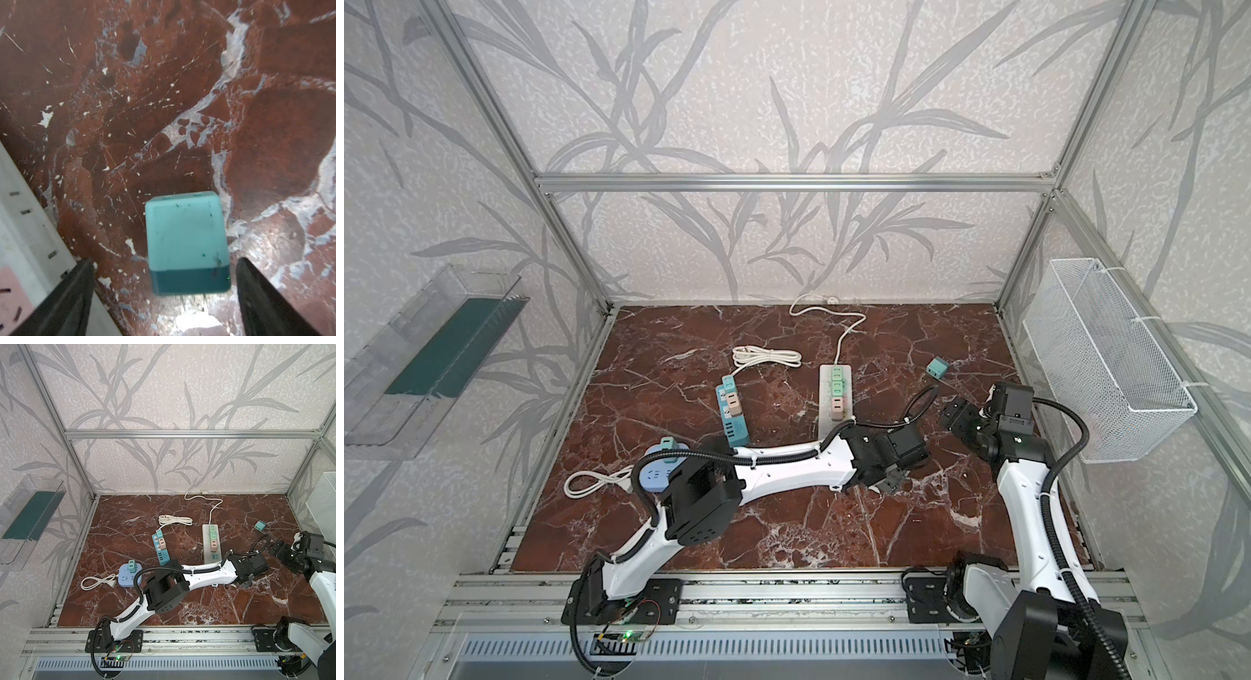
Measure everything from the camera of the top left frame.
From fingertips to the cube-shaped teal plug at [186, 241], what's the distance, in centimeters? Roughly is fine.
2

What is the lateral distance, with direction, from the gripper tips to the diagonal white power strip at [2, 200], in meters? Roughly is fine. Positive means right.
-0.09

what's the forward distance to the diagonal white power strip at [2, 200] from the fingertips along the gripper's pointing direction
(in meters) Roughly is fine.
0.03

